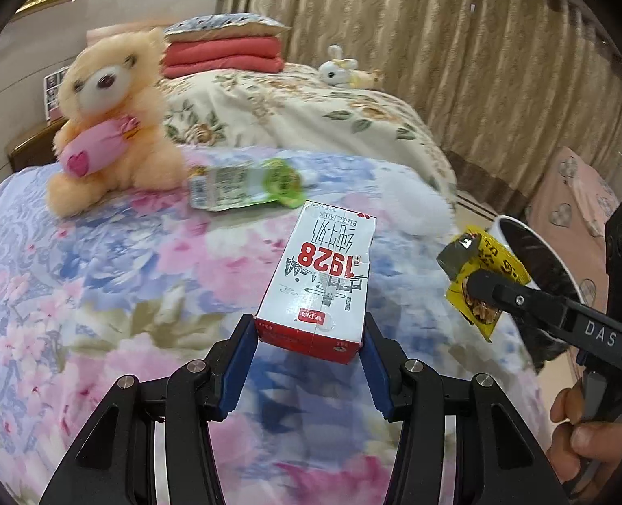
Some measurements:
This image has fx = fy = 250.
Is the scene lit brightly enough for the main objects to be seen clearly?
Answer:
Yes, the scene is lit well enough for the main objects to be seen clearly.
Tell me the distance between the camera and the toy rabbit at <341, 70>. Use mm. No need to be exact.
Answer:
851 mm
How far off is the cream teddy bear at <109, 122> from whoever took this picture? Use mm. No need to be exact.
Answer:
158 mm
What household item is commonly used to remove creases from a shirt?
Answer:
A clothes iron
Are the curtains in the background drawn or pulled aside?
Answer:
The curtains in the background are drawn.
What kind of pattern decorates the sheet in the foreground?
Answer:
The sheet bears a floral pattern.
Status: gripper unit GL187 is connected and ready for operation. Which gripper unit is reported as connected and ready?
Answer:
The gripper unit reported as connected and ready is GL187.
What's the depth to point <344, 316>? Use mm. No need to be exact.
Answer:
108 mm
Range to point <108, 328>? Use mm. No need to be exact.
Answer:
123 mm
